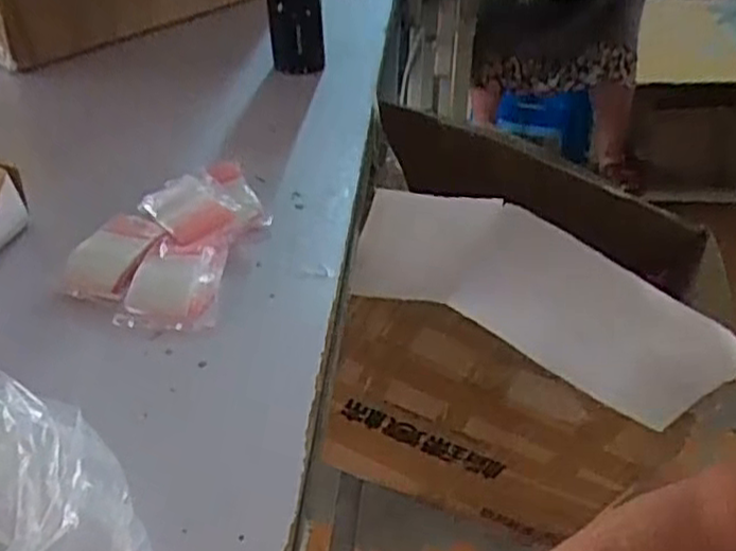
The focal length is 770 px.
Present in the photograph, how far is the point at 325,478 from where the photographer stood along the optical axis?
1.242 meters

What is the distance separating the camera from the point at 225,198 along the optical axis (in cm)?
71.4

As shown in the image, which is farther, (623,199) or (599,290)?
(623,199)

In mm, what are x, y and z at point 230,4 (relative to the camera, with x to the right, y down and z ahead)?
(-180, -355, 1015)

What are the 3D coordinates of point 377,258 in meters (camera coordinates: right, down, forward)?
(0.010, -0.020, 0.886)

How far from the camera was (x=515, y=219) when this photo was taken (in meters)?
0.878

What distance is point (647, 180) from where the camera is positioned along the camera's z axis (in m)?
2.400

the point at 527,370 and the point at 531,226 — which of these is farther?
the point at 527,370

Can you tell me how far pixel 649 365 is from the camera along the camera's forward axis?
1000 mm

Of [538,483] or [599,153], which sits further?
[599,153]

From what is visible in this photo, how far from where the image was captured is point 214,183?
73.0 cm

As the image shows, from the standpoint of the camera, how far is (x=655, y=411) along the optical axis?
1.046 meters

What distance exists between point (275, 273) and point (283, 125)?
0.357 m

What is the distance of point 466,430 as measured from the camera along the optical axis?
1141 millimetres

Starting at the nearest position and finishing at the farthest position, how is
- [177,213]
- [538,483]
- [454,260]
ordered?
[177,213] → [454,260] → [538,483]

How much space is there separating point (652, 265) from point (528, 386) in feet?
1.454

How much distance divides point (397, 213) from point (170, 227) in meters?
0.244

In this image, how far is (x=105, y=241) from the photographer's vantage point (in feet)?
2.207

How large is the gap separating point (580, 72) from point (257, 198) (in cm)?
170.6

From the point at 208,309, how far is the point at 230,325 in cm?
2.4

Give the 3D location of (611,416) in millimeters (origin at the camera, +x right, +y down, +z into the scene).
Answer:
(339, 197, 1078)

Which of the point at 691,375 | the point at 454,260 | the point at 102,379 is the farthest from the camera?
the point at 691,375

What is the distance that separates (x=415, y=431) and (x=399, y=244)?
0.393m
